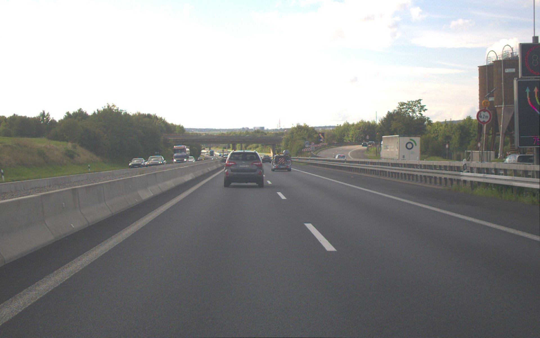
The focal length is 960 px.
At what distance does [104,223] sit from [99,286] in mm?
9533

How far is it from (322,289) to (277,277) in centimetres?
118

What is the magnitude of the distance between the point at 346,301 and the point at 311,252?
4603mm

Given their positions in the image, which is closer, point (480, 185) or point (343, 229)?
point (343, 229)

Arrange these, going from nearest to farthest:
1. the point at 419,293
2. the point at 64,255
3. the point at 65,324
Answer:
the point at 65,324, the point at 419,293, the point at 64,255

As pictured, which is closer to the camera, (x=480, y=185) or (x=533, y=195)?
(x=533, y=195)

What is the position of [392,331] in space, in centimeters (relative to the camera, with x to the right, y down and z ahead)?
(108, 143, 838)

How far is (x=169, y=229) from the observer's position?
62.4ft

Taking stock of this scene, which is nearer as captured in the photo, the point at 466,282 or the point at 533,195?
the point at 466,282

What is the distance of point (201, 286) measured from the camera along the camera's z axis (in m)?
11.0

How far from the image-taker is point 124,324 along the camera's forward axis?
867cm

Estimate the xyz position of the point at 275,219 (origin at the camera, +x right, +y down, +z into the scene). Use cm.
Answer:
(17, 123, 2215)

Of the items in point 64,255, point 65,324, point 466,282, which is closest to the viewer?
point 65,324

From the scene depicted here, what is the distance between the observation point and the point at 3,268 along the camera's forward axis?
12.5 m

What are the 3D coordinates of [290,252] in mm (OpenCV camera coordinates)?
(350, 1327, 14833)

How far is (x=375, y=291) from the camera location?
35.4ft

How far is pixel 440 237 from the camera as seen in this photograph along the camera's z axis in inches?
697

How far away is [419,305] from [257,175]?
33.0 metres

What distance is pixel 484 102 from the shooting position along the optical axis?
45.9 metres

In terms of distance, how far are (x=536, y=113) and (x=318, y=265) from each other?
23494 mm

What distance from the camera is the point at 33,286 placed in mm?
11063

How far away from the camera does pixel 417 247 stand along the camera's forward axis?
1579cm

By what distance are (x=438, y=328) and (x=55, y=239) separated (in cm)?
884
